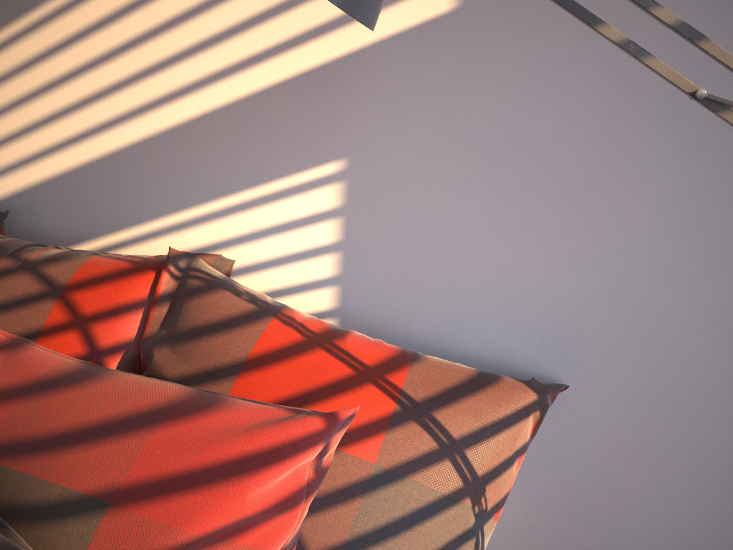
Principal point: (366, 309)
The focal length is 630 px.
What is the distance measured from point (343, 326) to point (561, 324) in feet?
1.45

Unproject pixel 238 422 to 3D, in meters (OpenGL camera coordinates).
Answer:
(-0.17, -0.15, -0.83)

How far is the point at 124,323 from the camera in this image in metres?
1.19

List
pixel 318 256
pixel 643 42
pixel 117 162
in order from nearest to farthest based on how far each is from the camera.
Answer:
pixel 643 42 < pixel 318 256 < pixel 117 162

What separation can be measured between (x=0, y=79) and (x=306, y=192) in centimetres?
88

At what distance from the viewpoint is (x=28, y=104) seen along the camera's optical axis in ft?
5.02

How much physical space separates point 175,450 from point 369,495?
0.96 feet

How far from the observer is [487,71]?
1078 mm

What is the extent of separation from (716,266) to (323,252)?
0.71 metres

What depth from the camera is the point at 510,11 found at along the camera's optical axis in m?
1.04

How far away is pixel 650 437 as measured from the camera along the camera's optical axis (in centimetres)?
112

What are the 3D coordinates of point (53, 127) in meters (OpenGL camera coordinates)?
(-0.75, 0.44, -1.51)

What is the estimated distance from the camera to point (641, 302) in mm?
1072

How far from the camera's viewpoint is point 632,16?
97cm

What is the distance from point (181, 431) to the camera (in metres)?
0.83

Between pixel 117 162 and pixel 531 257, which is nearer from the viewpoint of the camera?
pixel 531 257

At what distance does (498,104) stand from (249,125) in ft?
1.68

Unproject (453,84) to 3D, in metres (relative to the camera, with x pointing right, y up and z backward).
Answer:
(0.15, 0.39, -1.11)

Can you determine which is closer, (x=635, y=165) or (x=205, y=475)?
(x=205, y=475)

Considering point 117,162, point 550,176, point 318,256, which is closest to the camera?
point 550,176

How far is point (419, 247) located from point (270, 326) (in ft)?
1.08

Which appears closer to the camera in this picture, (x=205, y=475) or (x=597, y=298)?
(x=205, y=475)

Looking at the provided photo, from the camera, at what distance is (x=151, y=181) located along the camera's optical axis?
1.44m
